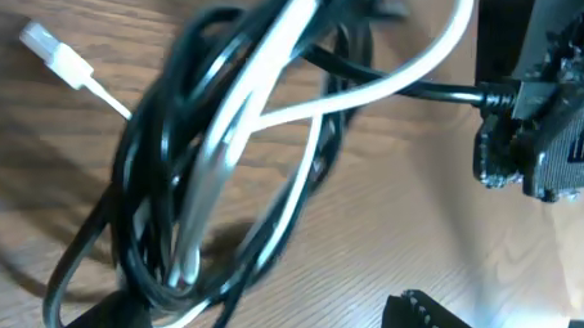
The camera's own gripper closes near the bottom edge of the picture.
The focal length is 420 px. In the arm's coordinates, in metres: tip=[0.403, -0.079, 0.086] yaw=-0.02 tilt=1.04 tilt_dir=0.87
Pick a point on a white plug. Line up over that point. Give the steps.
White plug: at (62, 58)
Spot straight below the gripper: (80, 300)
Gap right in the picture ≈ -0.023 m
Gap up in the picture ≈ 0.091 m
Picture right, in the arm's axes = (cos(yaw), sin(yaw)) = (cos(-0.02), sin(-0.02)) = (1.000, -0.020)
Picture up, in the arm's axes = (-sin(yaw), cos(yaw)) = (0.020, 1.000)
Move = gap right * picture right + gap up * picture up = -0.023 * (1.000, -0.020) + 0.091 * (0.020, 1.000) = (-0.021, 0.091) m
Target = tip + move = (0.403, -0.079) + (-0.021, 0.091) = (0.382, 0.012) m
Length of the move = sqrt((-0.021)^2 + 0.091^2) = 0.093 m
Lined up to begin with (within 0.02 m)? 0.093 >= 0.02, so no
